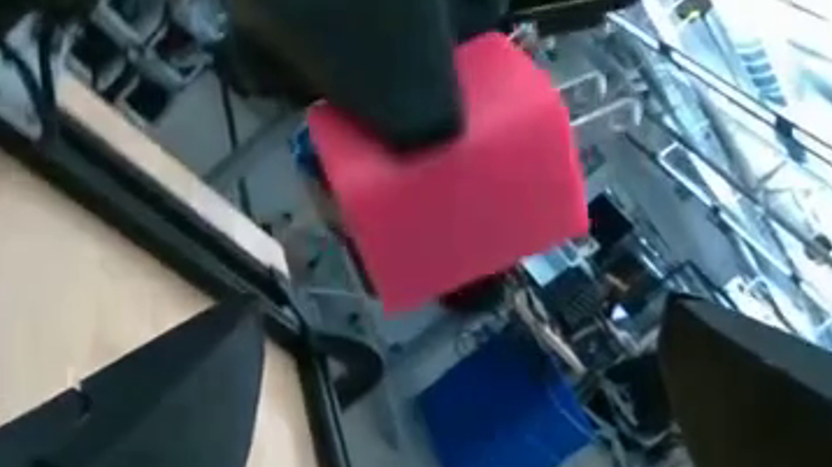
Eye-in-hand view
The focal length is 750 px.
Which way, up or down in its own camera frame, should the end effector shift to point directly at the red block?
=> Up, in the camera frame.
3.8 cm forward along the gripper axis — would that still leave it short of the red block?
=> no
